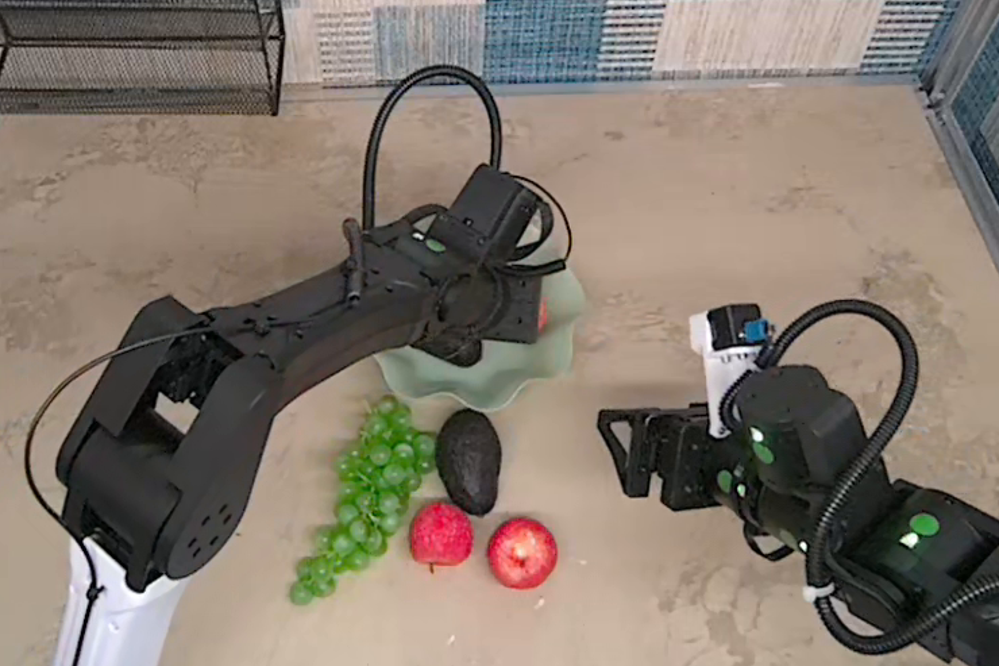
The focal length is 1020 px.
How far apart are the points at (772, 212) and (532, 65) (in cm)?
33.7
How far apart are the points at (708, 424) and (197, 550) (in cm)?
36.9
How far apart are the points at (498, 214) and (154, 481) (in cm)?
33.7
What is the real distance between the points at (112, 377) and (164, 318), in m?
0.04
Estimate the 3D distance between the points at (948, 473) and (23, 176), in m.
0.99
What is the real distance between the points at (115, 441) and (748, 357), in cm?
43.2
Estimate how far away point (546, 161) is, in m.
1.16
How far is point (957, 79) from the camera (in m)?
1.24
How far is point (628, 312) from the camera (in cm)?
105.0
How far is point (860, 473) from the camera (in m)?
0.60
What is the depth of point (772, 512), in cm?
66.8
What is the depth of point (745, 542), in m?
0.73
